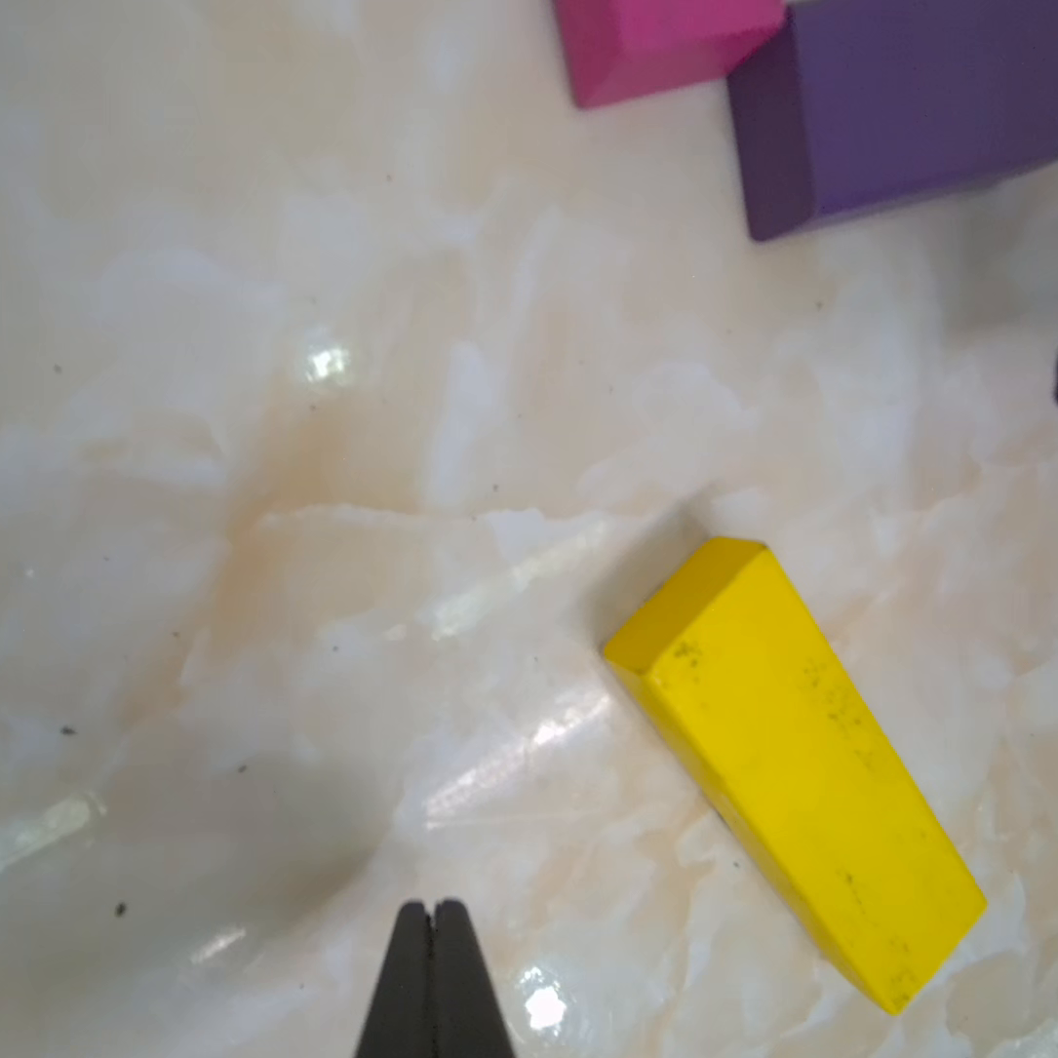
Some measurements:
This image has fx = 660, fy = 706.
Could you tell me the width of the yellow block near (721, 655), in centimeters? Roughly 3.1 cm.
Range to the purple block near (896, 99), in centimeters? Its depth is about 10.3 cm.
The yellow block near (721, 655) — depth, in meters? About 0.105 m.
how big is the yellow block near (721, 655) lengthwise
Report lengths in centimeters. close to 8.7 cm
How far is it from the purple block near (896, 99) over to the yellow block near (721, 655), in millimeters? My estimate is 87 mm.
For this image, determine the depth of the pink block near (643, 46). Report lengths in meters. Estimated at 0.092 m.
